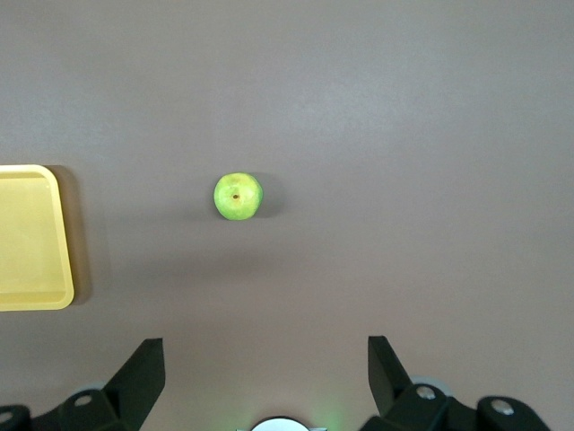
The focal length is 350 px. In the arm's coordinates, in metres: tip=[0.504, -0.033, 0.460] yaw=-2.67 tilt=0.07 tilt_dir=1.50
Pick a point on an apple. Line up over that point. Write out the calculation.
Apple: pixel (238, 193)
Going straight down, the gripper lands at: (289, 204)
Gap right in the image ≈ -0.080 m
Gap up in the image ≈ 0.027 m
Image right, in the arm's axes = (cos(yaw), sin(yaw)) = (cos(-2.67), sin(-2.67)) = (-0.891, -0.454)
Image up, in the arm's axes = (-sin(yaw), cos(yaw)) = (0.454, -0.891)
Move = gap right × image right + gap up × image up = -0.080 × (-0.891, -0.454) + 0.027 × (0.454, -0.891) = (0.084, 0.012) m
Target = tip + move = (0.504, -0.033) + (0.084, 0.012) = (0.588, -0.021) m
Length of the move = √(0.084² + 0.012²) = 0.085 m
Lined up to begin with (within 0.02 m)? 0.085 ≥ 0.02, so no
